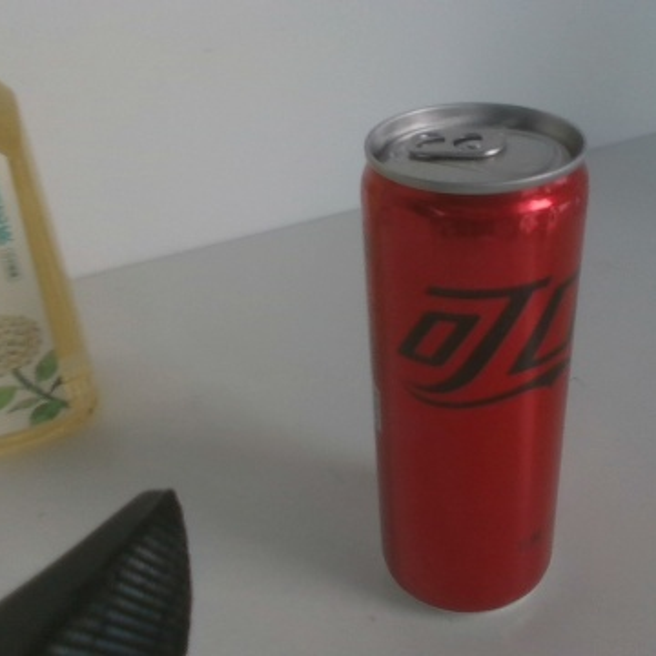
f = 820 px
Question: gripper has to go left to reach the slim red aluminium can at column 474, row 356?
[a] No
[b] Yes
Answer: [a] No

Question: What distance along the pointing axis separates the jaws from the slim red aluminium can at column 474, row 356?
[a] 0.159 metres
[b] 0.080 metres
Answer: [b] 0.080 metres

